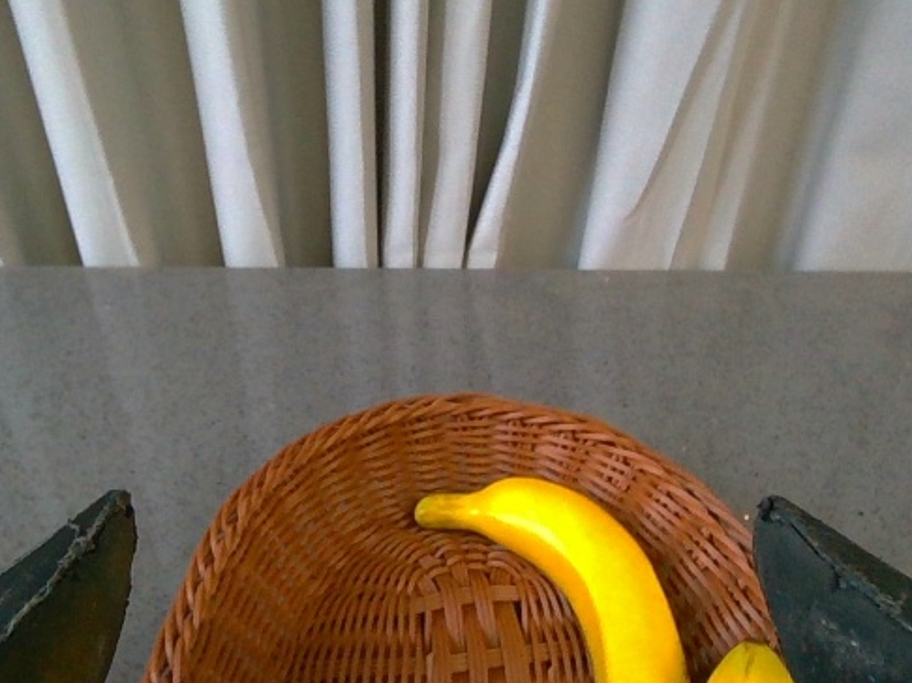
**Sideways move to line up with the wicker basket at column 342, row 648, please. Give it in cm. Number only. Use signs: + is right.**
-2.7

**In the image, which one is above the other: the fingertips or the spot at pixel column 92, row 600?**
the fingertips

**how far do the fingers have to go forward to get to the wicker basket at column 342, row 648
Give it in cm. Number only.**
14.9

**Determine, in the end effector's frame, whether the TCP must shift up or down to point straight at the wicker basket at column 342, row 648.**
down

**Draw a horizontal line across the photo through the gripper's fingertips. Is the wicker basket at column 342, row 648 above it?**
no

